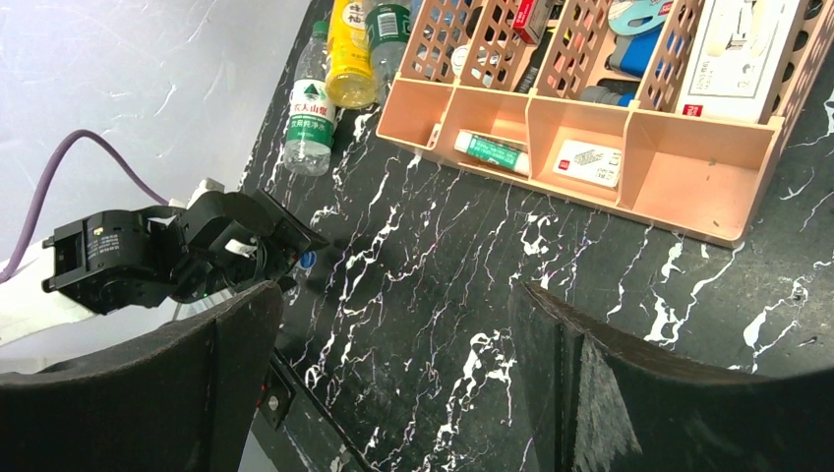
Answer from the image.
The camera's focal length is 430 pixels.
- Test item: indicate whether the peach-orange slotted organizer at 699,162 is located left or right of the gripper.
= right
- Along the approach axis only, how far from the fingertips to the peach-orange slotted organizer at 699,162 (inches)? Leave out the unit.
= 6.9
